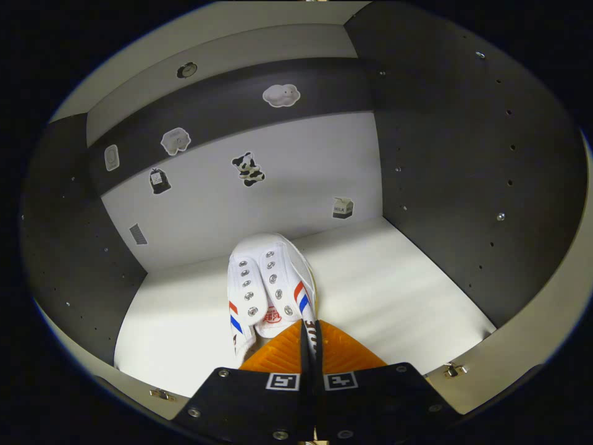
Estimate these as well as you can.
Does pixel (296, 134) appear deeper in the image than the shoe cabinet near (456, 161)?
Yes
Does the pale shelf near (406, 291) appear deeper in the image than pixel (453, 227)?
Yes
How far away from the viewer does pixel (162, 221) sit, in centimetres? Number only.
28
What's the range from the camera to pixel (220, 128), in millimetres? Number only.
228
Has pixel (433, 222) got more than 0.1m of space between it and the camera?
Yes
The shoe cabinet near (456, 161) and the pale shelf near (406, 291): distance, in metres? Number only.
0.17
